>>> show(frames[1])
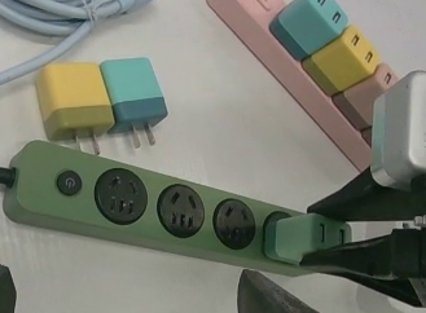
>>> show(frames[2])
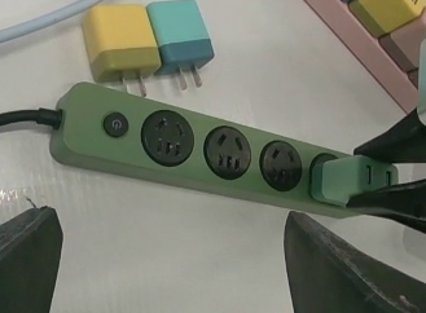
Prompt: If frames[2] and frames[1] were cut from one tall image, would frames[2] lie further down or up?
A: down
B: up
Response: A

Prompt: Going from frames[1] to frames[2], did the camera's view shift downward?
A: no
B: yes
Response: B

